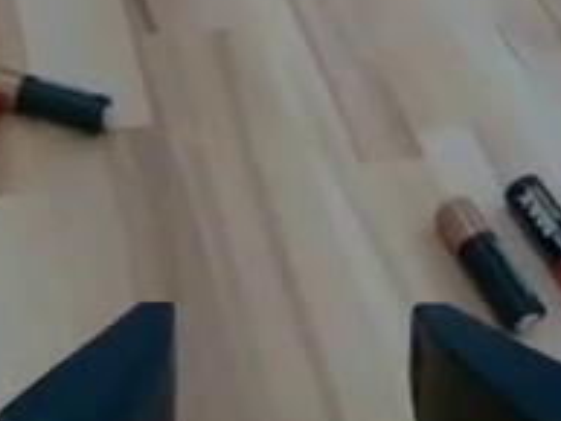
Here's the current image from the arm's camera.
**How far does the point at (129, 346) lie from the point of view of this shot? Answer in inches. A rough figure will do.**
I'd say 4 in.

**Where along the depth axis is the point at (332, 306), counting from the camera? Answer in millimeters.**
Somewhere near 303 mm.

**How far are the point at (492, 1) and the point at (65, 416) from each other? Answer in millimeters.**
It's about 381 mm.

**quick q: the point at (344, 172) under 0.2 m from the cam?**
No

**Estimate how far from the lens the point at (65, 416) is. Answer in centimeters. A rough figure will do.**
It's about 7 cm away.

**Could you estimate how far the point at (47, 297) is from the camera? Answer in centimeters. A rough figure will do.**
I'd estimate 29 cm.

